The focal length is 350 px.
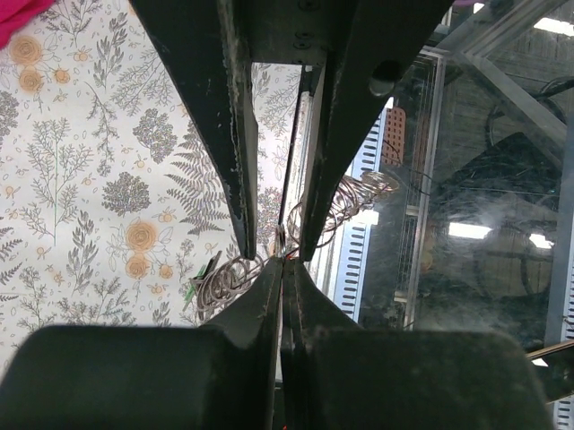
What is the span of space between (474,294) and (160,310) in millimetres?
460

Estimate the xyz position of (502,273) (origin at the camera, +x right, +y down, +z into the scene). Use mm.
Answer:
(332, 84, 537)

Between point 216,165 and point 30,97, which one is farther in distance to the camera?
point 30,97

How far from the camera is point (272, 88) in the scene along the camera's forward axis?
1.634ft

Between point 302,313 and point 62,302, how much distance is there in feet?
1.581

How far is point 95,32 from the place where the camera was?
1.536ft

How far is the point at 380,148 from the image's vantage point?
517 mm

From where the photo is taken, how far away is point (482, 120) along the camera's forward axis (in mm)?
543

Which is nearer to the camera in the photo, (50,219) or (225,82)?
(225,82)

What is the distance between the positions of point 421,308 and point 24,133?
601 mm

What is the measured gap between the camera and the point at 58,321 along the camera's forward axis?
0.450 meters

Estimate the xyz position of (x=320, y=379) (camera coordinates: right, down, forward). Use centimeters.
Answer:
(0.3, 1.5, 3.2)

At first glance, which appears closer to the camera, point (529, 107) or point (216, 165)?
point (216, 165)

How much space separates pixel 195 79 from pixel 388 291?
478mm

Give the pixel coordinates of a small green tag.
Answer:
(192, 292)

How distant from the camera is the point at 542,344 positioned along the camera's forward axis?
541mm

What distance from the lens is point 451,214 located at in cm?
52.9

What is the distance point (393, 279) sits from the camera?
51.2 cm
